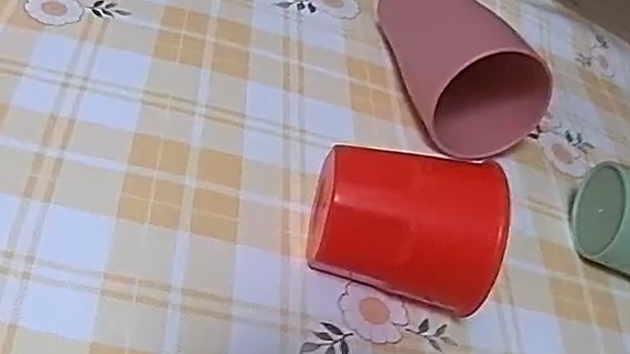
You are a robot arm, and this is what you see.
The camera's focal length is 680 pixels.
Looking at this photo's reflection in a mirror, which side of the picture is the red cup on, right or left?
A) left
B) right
A
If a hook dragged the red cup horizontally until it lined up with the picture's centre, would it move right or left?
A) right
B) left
B
